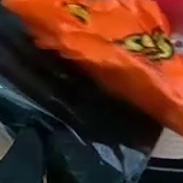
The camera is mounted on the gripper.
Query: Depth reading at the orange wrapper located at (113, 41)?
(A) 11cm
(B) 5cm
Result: A
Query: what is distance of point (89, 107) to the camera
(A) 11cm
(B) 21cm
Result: A
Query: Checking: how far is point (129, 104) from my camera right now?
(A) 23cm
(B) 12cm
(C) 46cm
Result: B
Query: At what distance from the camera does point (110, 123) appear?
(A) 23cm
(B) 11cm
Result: B
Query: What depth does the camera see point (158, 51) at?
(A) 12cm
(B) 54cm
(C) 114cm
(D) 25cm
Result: A
